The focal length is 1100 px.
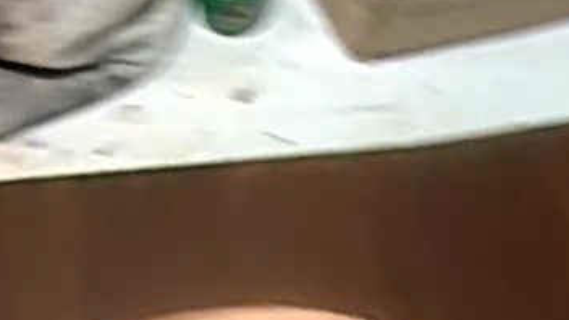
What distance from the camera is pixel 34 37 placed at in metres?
0.557

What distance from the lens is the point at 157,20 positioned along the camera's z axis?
59.4 centimetres

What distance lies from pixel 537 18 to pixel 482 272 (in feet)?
0.655

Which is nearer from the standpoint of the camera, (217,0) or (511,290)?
(511,290)

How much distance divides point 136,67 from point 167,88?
2.1cm

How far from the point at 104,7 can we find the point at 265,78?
9.3cm

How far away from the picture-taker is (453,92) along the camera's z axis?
59.7cm

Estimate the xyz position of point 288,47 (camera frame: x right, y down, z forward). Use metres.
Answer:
(0.002, -0.061, 0.603)

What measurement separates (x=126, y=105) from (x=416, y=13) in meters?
0.156

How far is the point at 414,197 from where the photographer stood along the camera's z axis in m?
0.477

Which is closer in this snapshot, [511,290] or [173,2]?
[511,290]

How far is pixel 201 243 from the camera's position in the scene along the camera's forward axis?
475 millimetres

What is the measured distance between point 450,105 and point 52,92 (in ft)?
0.690

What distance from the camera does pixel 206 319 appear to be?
35.0cm

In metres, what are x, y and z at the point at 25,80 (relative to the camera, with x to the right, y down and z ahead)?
(-0.135, -0.042, 0.567)

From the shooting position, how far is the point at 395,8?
1.838ft

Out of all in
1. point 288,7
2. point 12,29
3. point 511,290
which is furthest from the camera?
point 288,7

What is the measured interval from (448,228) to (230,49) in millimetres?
184

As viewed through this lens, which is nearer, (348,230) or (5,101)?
(348,230)

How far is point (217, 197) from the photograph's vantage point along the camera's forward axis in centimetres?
47.8

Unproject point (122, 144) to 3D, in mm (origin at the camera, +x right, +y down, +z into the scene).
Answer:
(-82, -8, 555)

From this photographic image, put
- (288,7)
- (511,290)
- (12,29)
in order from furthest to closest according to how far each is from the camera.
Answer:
1. (288,7)
2. (12,29)
3. (511,290)

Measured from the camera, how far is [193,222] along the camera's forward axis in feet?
1.563
